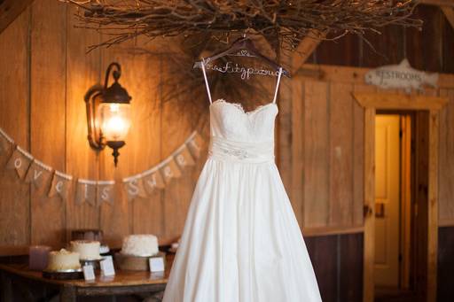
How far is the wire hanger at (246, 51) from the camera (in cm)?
279.1
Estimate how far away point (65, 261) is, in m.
3.717
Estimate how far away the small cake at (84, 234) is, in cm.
417.2
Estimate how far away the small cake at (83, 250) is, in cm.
388.9
